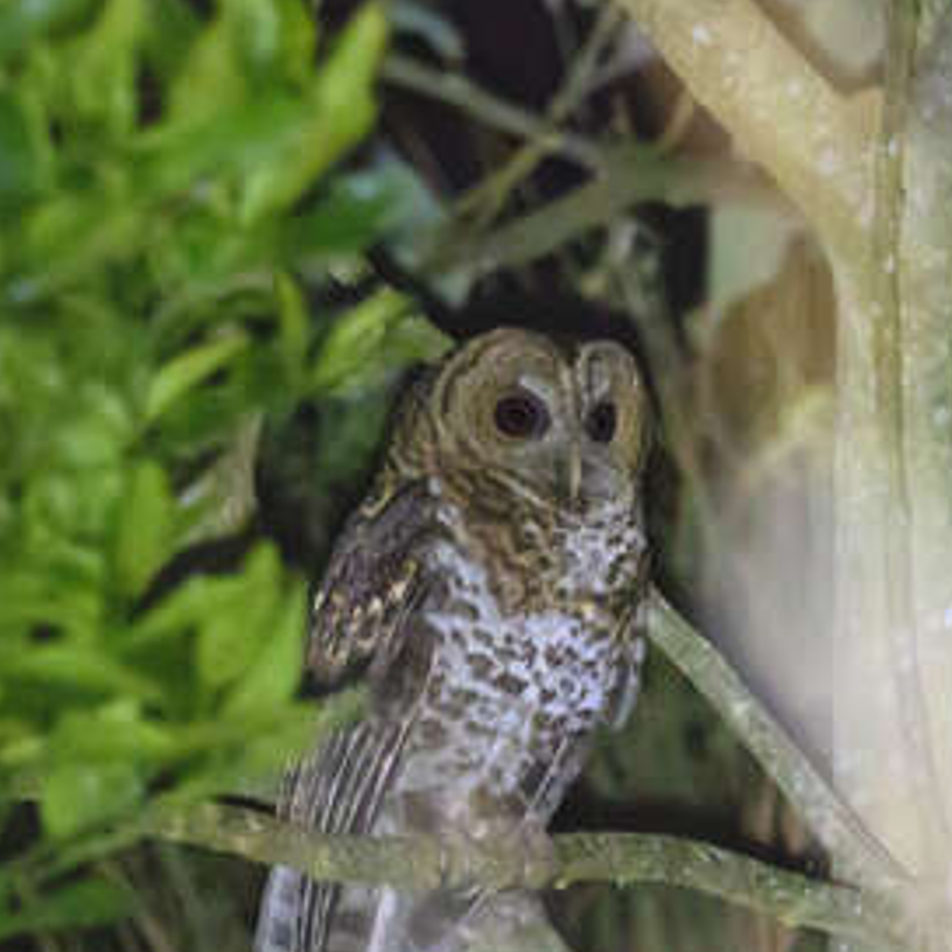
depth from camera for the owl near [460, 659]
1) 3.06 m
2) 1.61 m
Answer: 2
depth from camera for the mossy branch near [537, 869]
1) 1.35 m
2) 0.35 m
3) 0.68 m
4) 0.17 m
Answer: 1
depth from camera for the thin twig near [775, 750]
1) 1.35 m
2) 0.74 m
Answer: 1
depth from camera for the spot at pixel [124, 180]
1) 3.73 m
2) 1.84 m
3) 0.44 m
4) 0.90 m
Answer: 4
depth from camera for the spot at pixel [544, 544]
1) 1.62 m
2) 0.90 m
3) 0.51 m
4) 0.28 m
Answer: 1
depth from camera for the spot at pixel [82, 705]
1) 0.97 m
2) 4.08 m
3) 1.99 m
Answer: 1
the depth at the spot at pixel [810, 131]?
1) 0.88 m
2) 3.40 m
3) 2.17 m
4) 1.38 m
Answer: 4
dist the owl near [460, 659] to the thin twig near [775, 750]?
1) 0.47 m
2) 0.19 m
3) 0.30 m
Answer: 3
